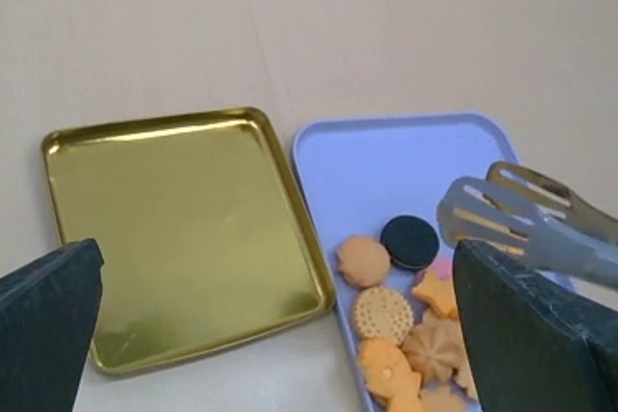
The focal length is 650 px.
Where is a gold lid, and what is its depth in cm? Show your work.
Pixel: (184, 230)
Endpoints: (160, 118), (219, 351)
Size in the image = √((219 - 160)² + (351 - 118)²) = 240 px
True size ≈ 17.8 cm
Distance from the camera = focal length · true size / size in the image = 650 · 17.8 / 240 = 48.2 cm
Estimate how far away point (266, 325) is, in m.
0.446
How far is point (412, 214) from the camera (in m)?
0.533
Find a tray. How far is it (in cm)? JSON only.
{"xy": [389, 148], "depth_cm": 55.8}
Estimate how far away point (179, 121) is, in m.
0.493
